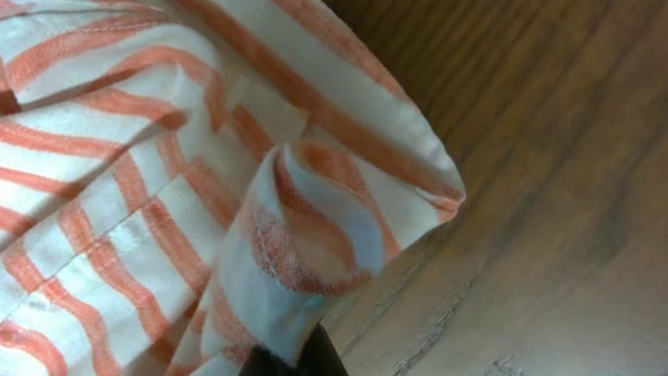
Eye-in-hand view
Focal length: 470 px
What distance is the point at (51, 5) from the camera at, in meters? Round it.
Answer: 0.14
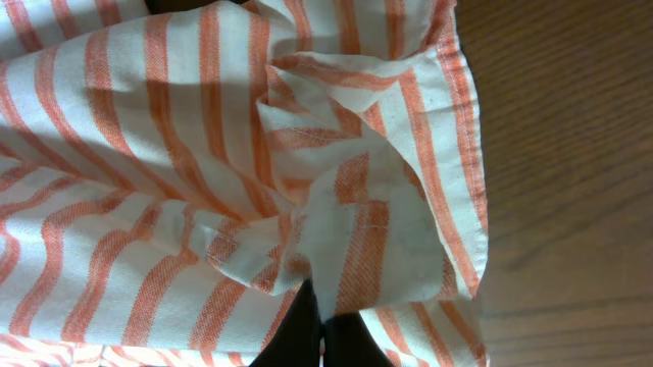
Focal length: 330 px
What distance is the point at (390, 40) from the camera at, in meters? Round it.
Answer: 0.15
